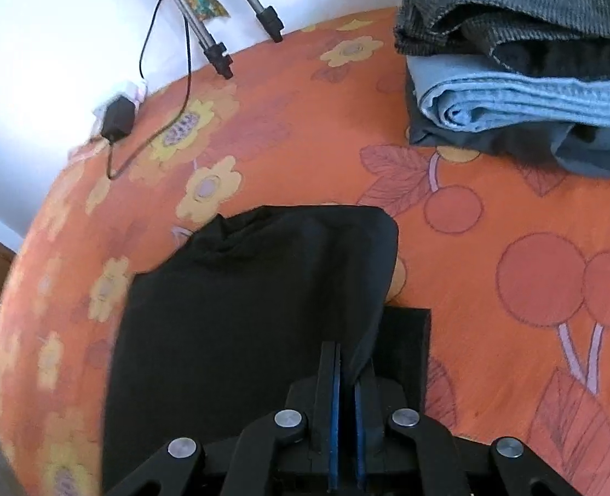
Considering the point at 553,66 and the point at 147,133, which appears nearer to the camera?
the point at 553,66

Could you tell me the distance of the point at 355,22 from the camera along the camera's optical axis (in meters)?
0.34

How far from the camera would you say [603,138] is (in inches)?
5.00

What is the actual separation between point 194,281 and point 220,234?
0.102ft

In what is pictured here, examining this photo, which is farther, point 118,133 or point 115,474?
point 118,133

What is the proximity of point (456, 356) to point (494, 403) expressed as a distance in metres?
0.03

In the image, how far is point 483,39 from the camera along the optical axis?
13.9 centimetres

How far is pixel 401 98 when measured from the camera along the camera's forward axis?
0.758 feet

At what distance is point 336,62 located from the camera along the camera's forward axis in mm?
300

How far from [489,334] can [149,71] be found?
615 millimetres

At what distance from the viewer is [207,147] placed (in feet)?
1.01

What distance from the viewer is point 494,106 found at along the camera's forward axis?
0.15 m

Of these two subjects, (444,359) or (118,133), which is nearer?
(444,359)

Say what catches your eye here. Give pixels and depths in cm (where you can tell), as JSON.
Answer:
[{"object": "white wall", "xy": [37, 1]}, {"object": "flowered orange bedspread", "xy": [530, 204], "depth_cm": 14.8}]

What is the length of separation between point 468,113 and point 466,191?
0.05 meters

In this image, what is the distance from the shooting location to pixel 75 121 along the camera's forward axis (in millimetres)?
612

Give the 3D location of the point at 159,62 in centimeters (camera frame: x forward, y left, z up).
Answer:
(47.2, 25.3, 31.3)

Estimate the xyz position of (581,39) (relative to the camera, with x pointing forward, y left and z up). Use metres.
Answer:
(0.110, -0.145, 0.119)
